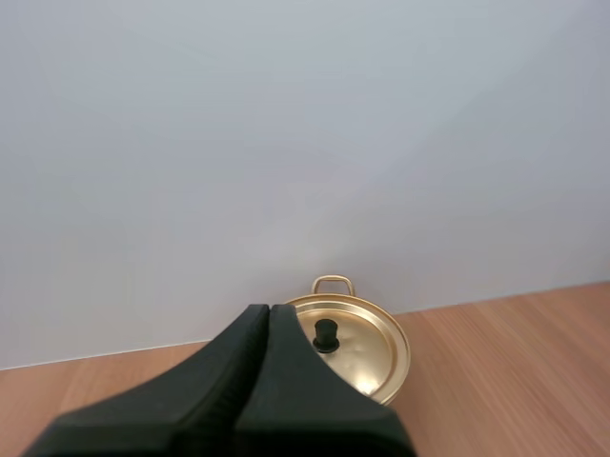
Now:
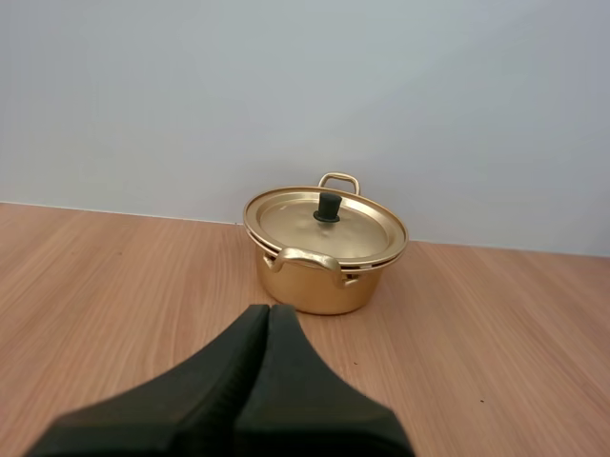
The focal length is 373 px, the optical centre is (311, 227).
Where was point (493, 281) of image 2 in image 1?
[502, 347]
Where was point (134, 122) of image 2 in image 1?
[119, 271]
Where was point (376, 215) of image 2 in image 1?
[375, 319]
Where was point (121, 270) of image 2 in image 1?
hidden
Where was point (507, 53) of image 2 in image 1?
[472, 129]
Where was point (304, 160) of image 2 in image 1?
[293, 266]
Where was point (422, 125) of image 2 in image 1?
[402, 210]
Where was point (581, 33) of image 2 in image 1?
[541, 96]
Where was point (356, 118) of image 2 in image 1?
[336, 219]
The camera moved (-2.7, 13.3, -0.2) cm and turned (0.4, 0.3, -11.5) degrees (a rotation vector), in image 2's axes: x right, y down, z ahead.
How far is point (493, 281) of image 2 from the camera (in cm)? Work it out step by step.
In image 1: (502, 347)
Lens distortion: small
Corrected for the turn = (502, 347) rotated by (-0.4, -0.3, 11.5) degrees = (472, 385)
Parallax in y = 385 − 281 = 104 px
Pixels from centre = 385 − 227 = 158 px
Depth = (focal length × move down − pixels from centre × move ahead) ÷ parallax = (373 × 13.3 − 158 × (-0.2)) ÷ 104 = (4960.9 − (-31.6)) ÷ 104 = 4992.5 ÷ 104 = 48.0 cm
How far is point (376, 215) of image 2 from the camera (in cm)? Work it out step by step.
In image 1: (375, 319)
Lens distortion: small
Corrected for the turn = (375, 319) rotated by (-0.4, -0.3, 11.5) degrees = (353, 332)
Parallax in y = 332 − 215 = 117 px
Pixels from centre = 332 − 227 = 105 px
Depth = (focal length × move down − pixels from centre × move ahead) ÷ parallax = (373 × 13.3 − 105 × (-0.2)) ÷ 117 = (4960.9 − (-21)) ÷ 117 = 4981.9 ÷ 117 = 42.6 cm
